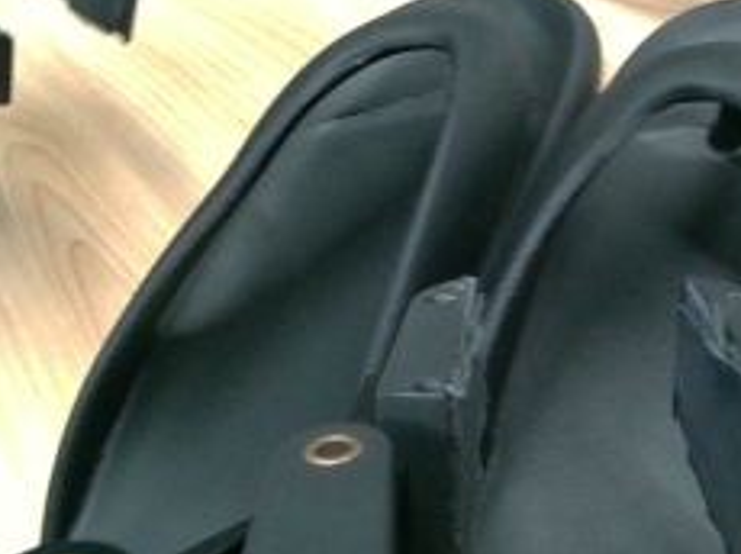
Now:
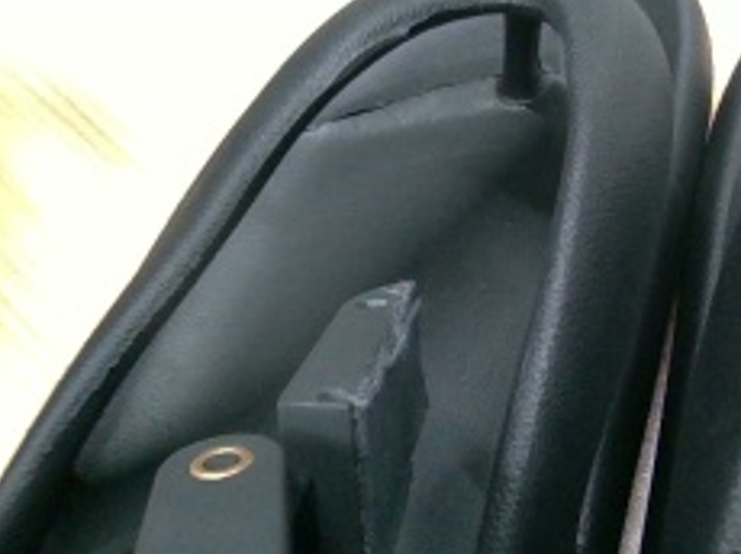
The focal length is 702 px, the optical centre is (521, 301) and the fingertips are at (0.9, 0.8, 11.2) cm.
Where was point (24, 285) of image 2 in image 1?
[117, 233]
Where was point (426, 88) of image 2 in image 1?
[398, 96]
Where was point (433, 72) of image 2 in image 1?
[405, 87]
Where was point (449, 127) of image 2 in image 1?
[416, 124]
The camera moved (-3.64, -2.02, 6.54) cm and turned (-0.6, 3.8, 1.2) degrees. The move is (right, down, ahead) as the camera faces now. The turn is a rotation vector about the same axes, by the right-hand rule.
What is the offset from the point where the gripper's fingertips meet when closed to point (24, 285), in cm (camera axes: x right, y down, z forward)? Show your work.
Same point in image 1: (117, 233)
Lens distortion: small
With the camera's turn undone = (117, 233) rotated by (0.6, -3.8, -1.2) degrees = (50, 232)
Shift in y = 232 - 285 = -53 px
Pixels from centre = 232 - 301 = -69 px
Depth = (focal length * move down - pixels from centre * move ahead) / shift = (702 * (-2.02) - (-69) * 6.54) / (-53) = (-1418.04 - (-451.26)) / (-53) = -966.78 / (-53) = 18.2 cm
Right of the camera = (x - centre x) * depth / focal length = (24 - 521) * 18.2 / 702 = -12.9 cm
Down from the camera = (y - centre y) * depth / focal length = (285 - 301) * 18.2 / 702 = -0.4 cm
Offset = (right, down, depth) - fingertips = (-12.9, -0.4, 18.2) - (0.9, 0.8, 11.2) = (-13.8, -1.2, 7.0) cm
Between the fingers? no
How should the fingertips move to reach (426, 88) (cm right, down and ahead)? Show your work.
Same point in image 1: (398, 96)
Lens distortion: small
With the camera's turn undone = (398, 96) rotated by (0.6, -3.8, -1.2) degrees = (344, 88)
Shift in x = 344 - 426 = -82 px
Pixels from centre = 344 - 521 = -177 px
Depth = (focal length * move right - pixels from centre * move ahead) / shift = (702 * (-3.64) - (-177) * 6.54) / (-82) = (-2555.28 - (-1157.58)) / (-82) = -1397.7 / (-82) = 17.0 cm
Right of the camera = (x - centre x) * depth / focal length = (426 - 521) * 17.0 / 702 = -2.3 cm
Down from the camera = (y - centre y) * depth / focal length = (88 - 301) * 17.0 / 702 = -5.2 cm
Offset = (right, down, depth) - fingertips = (-2.3, -5.2, 17.0) - (0.9, 0.8, 11.2) = (-3.2, -6.0, 5.8) cm
Between the fingers? no
